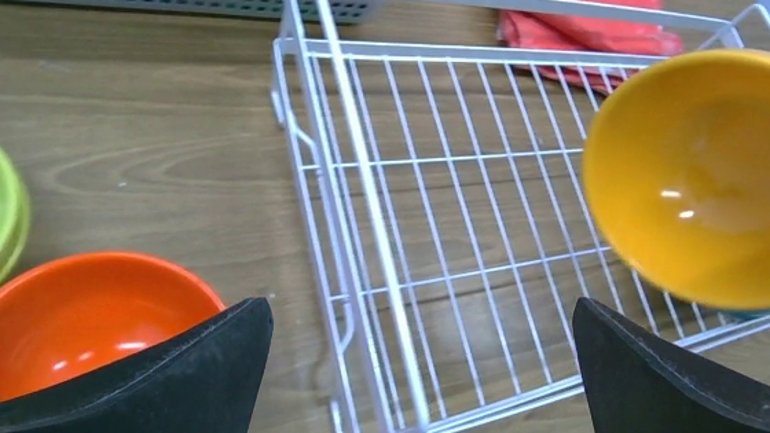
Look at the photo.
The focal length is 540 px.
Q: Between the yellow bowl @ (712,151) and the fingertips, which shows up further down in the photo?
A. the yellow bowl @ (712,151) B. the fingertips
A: B. the fingertips
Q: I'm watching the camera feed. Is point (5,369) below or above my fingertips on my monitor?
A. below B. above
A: A. below
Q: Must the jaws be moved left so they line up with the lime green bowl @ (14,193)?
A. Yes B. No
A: A. Yes
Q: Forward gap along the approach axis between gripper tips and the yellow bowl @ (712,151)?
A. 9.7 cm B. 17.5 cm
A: A. 9.7 cm
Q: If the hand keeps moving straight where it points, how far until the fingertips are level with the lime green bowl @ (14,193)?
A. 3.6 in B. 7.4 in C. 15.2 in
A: A. 3.6 in
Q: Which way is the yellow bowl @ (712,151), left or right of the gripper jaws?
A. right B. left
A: A. right
